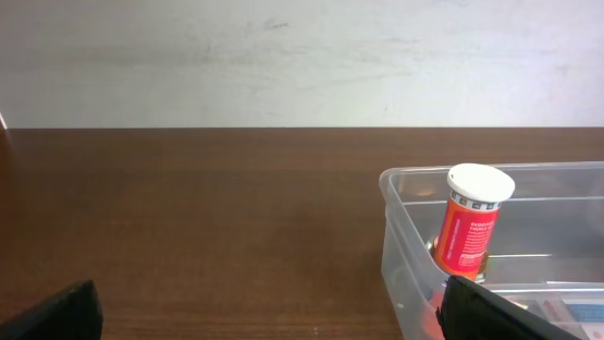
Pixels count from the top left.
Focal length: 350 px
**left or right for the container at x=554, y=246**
From what I can see, right.

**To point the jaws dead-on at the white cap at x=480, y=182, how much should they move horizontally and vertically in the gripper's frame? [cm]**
Move 11.8 cm right and 2.2 cm down.

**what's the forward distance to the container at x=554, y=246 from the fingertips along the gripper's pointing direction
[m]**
Around 0.197 m to go.

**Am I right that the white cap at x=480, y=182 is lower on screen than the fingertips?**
No.

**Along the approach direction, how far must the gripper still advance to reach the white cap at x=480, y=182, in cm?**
10.8 cm more.

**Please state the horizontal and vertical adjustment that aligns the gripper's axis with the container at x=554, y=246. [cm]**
Go 26.5 cm right and 13.7 cm down.

